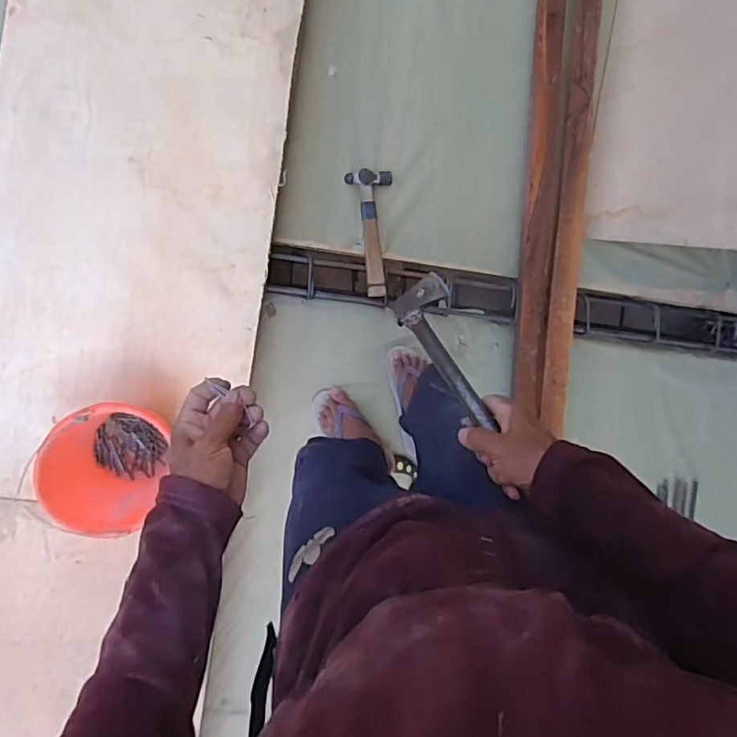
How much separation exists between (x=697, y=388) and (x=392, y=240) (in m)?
0.864

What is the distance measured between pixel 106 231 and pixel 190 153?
0.769 feet

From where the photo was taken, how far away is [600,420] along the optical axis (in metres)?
1.420

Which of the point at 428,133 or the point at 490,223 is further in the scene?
the point at 490,223

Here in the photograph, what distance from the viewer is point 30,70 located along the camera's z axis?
962mm

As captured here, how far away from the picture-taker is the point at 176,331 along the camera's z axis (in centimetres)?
110.6

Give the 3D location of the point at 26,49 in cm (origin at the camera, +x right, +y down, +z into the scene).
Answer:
(-69.6, -65.0, 94.9)

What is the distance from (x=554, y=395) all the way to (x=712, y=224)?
487mm

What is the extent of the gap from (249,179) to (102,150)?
0.304 meters

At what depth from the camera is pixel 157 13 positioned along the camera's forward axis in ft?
3.131

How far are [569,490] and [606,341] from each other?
1018 millimetres

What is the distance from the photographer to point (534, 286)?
47.37 inches

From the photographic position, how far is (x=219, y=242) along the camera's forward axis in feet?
3.526

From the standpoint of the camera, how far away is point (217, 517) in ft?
1.537

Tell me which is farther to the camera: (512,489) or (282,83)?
(282,83)

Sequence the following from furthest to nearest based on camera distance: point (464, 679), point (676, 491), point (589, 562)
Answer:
point (676, 491) → point (589, 562) → point (464, 679)

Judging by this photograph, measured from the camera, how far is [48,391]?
1.108 m

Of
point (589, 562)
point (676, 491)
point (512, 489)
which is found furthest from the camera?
point (676, 491)

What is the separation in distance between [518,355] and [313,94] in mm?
770

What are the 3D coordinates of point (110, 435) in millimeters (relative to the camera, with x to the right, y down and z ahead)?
(-536, 122, 1119)

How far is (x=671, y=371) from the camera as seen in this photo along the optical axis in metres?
1.361

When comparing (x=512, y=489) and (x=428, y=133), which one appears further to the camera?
(x=428, y=133)

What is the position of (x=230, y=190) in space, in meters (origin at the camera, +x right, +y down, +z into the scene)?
(-0.294, -0.385, 1.058)
